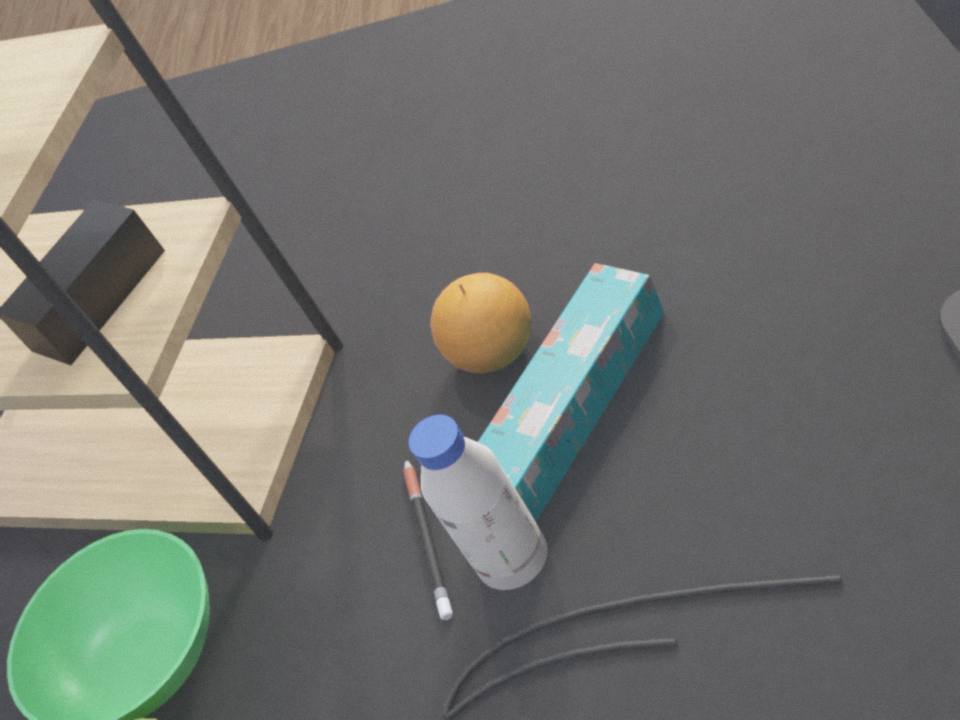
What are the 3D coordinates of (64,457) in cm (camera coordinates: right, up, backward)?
(-32.5, -7.6, -109.1)

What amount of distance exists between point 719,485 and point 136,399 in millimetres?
367

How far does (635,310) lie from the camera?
95.0 centimetres

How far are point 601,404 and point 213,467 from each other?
26.2 cm

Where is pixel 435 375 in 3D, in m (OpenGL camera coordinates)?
(-0.033, -0.011, -1.025)

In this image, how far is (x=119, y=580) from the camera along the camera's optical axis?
98.0 centimetres

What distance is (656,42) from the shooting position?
3.855 ft

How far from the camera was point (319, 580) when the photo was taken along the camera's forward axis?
944mm

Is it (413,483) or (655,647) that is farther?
(413,483)

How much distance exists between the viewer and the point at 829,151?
102.4 centimetres

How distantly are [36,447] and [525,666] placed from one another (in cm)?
48.0

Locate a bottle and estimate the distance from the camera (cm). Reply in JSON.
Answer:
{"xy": [477, 504], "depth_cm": 81.8}

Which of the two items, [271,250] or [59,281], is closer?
[59,281]

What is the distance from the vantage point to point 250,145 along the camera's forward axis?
1.29 metres

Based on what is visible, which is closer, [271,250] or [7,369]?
[7,369]

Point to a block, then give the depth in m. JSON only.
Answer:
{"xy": [88, 274], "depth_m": 0.904}

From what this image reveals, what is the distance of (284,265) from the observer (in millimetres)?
1008

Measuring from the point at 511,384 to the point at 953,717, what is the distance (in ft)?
1.26

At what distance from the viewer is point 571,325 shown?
3.118 ft
